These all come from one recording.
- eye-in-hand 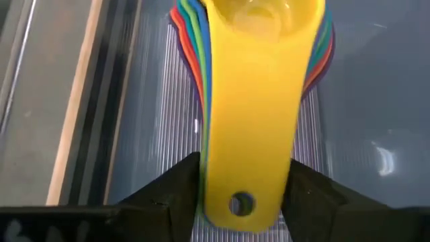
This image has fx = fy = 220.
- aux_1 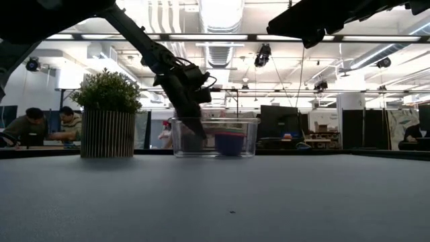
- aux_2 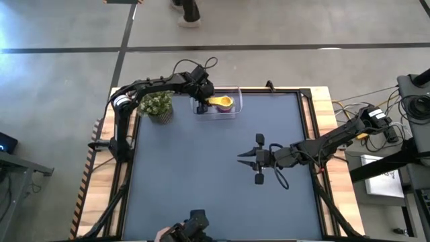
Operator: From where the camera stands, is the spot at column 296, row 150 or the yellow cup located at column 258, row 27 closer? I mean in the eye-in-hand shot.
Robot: The yellow cup located at column 258, row 27.
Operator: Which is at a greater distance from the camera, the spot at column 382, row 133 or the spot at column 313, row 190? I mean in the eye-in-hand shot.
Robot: The spot at column 382, row 133.
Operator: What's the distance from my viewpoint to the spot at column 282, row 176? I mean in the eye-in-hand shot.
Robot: Approximately 3.3 inches.
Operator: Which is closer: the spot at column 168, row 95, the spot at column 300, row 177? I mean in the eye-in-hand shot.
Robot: The spot at column 300, row 177.
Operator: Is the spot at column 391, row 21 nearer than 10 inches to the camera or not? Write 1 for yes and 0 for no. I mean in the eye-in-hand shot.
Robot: 1
